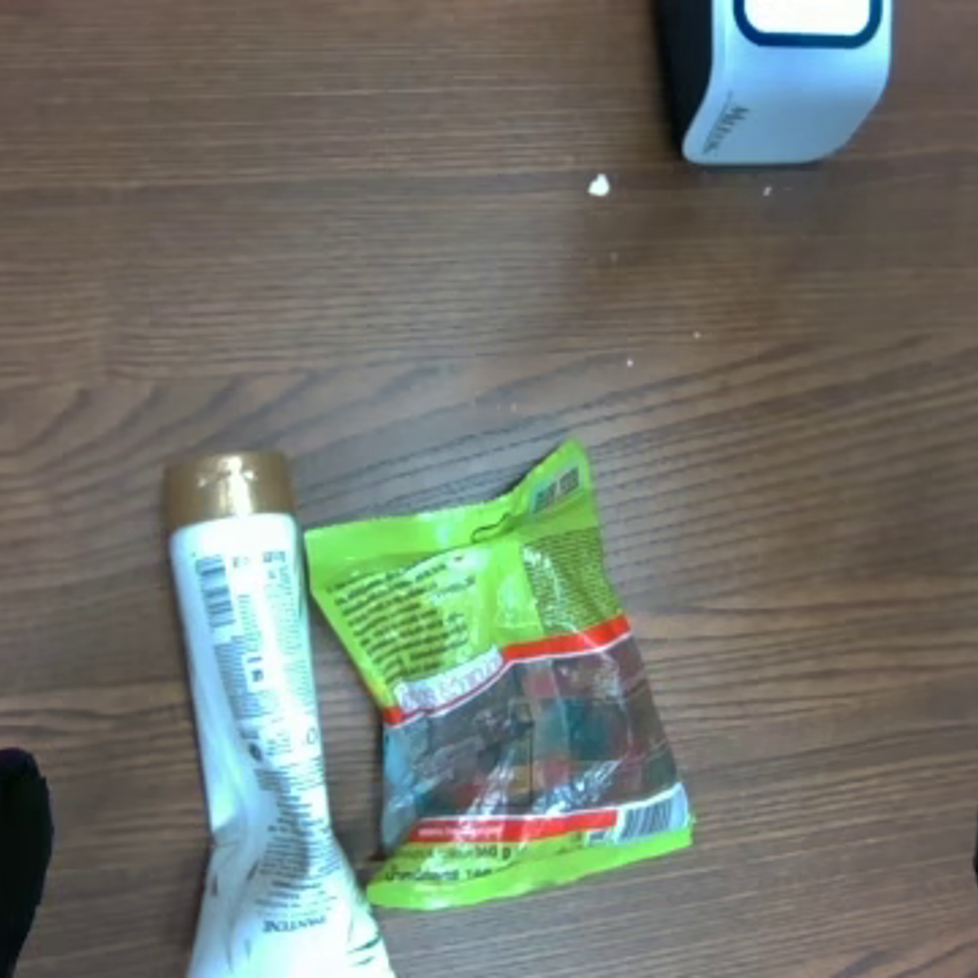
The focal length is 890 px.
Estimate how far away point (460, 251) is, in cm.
40.8
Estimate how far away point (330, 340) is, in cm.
38.9
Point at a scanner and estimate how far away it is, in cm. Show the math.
Location: (783, 66)
Endpoints: (661, 82), (886, 82)
Size in pixels = 886 - 661 = 225 px
Real size ≈ 10.4 cm
Distance from the camera = focal length * real size / size in pixels = 890 * 10.4 / 225 = 41.1 cm
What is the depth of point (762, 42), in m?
0.382
